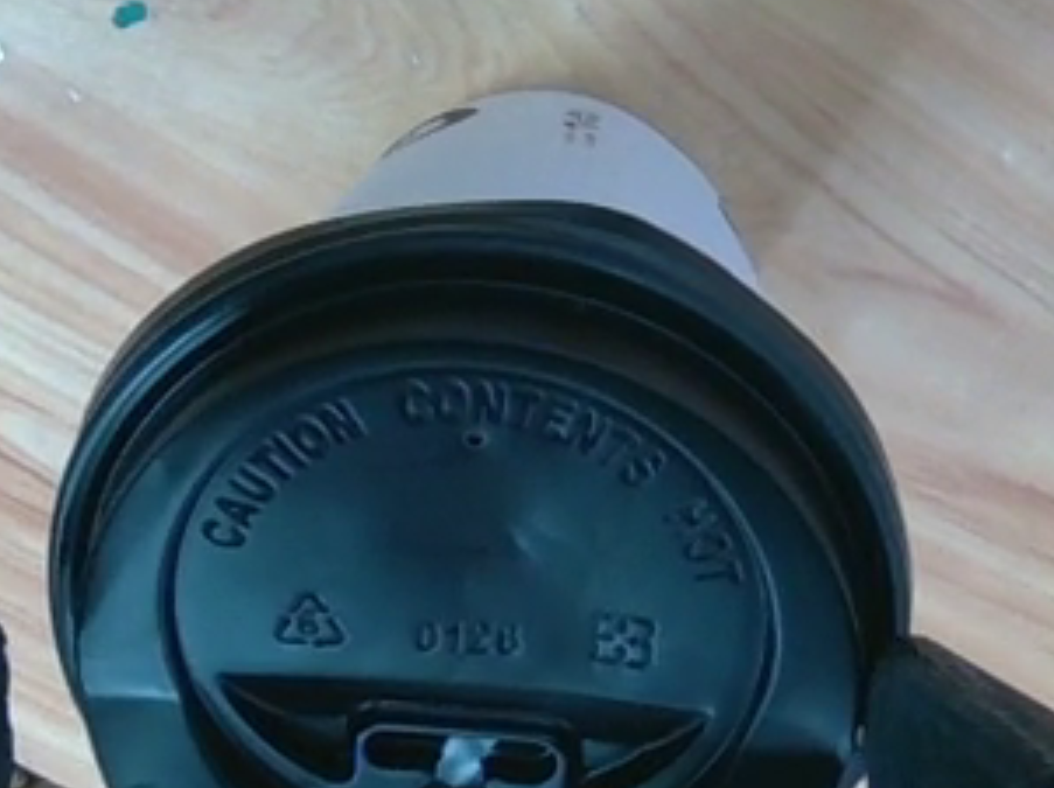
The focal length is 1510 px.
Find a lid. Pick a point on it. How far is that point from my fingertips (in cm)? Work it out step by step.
Where the fingertips would meet: pixel (432, 650), depth ≈ 14.9 cm
Lid: pixel (481, 562), depth ≈ 14.3 cm
Ahead = object depth - fingertip depth = 14.3 - 14.9 = -0.6 cm
Right of the fingertips ≈ 0.5 cm
Down from the fingertips ≈ -0.9 cm
Total distance = sqrt(ahead^2 + right^2 + down^2) = sqrt((-0.6)^2 + 0.5^2 + (-0.9)^2) = 1.2 cm
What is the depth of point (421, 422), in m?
0.138
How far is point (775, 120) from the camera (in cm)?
23.8
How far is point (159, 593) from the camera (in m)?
0.150
